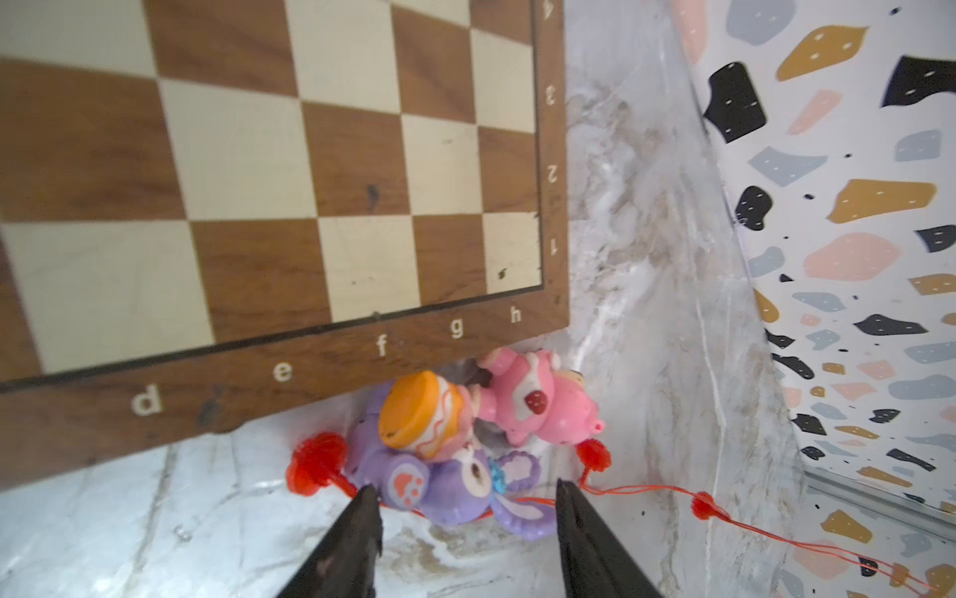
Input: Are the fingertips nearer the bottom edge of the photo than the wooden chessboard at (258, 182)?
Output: Yes.
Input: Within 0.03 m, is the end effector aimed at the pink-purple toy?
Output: Yes.
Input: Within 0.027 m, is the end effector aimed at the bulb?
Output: No.
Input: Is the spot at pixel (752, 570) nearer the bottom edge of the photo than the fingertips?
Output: Yes.
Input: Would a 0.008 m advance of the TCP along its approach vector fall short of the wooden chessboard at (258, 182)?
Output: Yes.
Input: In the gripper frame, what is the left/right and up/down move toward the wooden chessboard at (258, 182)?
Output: Left by 0.050 m / up by 0.078 m.
